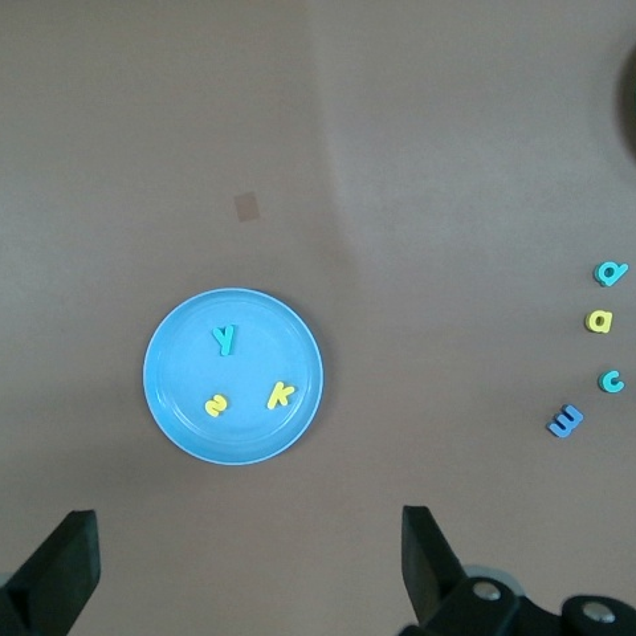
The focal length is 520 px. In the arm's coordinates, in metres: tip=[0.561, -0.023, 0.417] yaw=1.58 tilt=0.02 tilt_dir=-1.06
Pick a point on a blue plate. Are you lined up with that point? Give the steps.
Blue plate: at (261, 345)
Spot straight below the gripper: (281, 343)
Error right in the image ≈ -0.023 m
Error up in the image ≈ -0.001 m
Image right, in the arm's axes = (cos(yaw), sin(yaw)) = (cos(1.58), sin(1.58)) = (-0.009, 1.000)
Image up, in the arm's axes = (-sin(yaw), cos(yaw)) = (-1.000, -0.009)
Move = error right × image right + error up × image up = -0.023 × (-0.009, 1.000) + (-0.001) × (-1.000, -0.009) = (0.001, -0.023) m
Goal = tip + move = (0.561, -0.023) + (0.001, -0.023) = (0.562, -0.046) m
Length of the move = √(0.001² + (-0.023)²) = 0.023 m
Lined up (within 0.02 m)? 0.023 ≥ 0.02, so no
